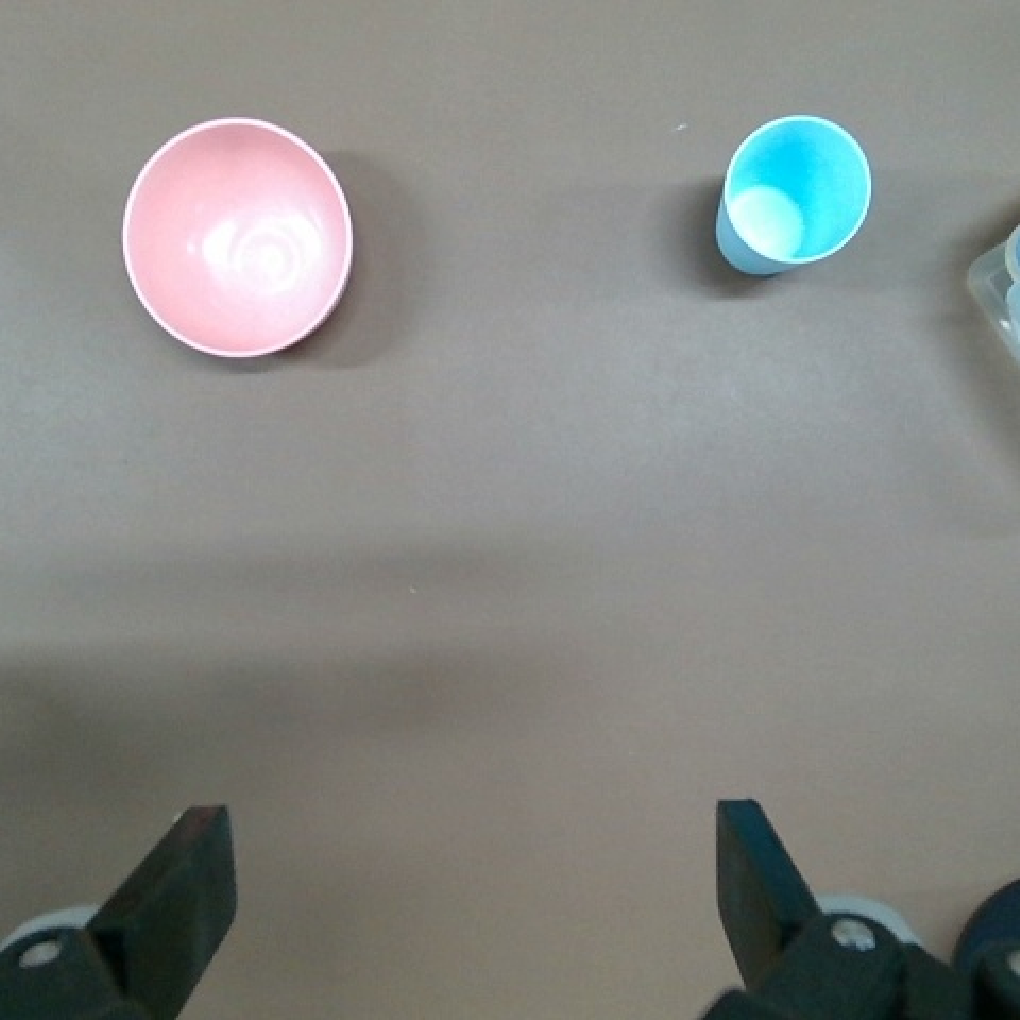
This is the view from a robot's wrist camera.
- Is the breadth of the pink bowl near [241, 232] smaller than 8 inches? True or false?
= True.
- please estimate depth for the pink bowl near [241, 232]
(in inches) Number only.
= 19.9
